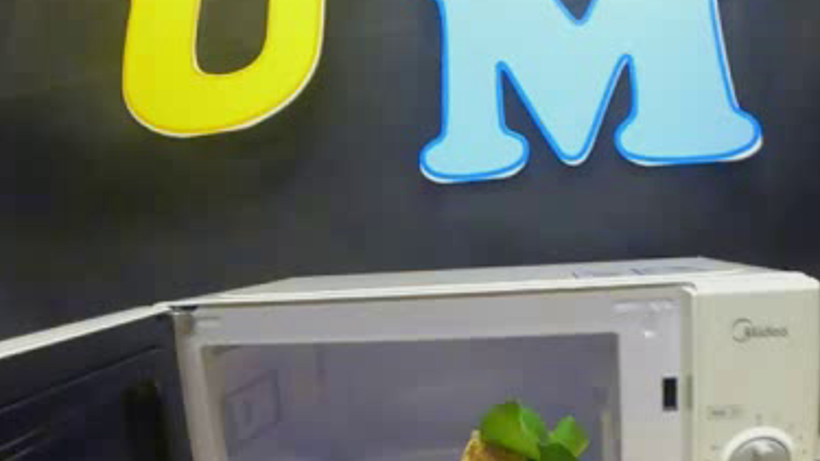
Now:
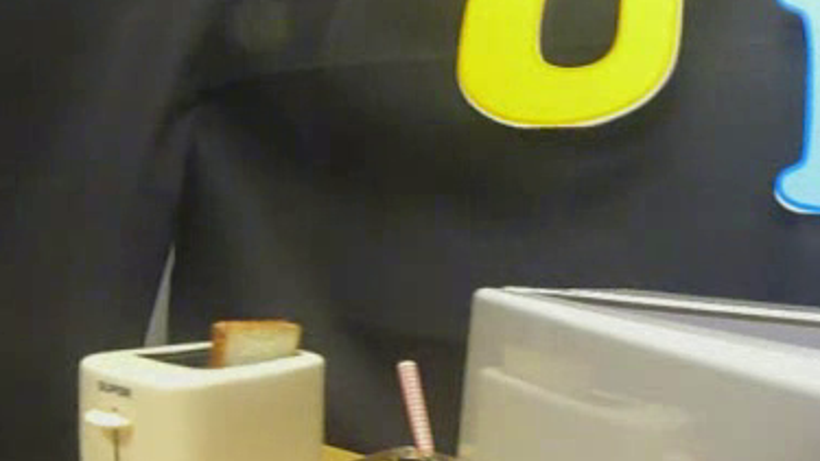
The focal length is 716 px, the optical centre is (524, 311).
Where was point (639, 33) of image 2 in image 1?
[286, 33]
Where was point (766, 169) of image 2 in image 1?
[413, 146]
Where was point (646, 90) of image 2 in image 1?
[294, 87]
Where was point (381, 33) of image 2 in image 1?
[55, 58]
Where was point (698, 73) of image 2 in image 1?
[348, 63]
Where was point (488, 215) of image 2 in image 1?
[168, 225]
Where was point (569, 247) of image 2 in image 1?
[242, 247]
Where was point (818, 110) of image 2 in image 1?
[454, 85]
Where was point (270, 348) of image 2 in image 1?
out of view
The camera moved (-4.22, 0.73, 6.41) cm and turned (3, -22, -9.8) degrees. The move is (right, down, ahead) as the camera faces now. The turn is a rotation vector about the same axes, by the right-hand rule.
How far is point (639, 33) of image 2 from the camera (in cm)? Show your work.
In image 1: (286, 33)
Lens distortion: too large to triangulate
Estimated depth ≈ 69.2 cm
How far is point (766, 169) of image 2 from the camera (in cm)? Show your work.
In image 1: (413, 146)
Lens distortion: too large to triangulate
Estimated depth ≈ 63.3 cm
